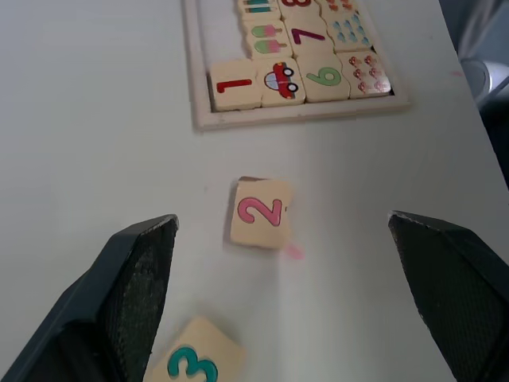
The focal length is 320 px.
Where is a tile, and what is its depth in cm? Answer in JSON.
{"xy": [260, 224], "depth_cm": 15.5}
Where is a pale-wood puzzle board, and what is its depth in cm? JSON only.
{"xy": [216, 39], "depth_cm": 20.6}
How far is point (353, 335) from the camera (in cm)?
13.6
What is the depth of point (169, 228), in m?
0.095
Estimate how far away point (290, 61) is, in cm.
19.9
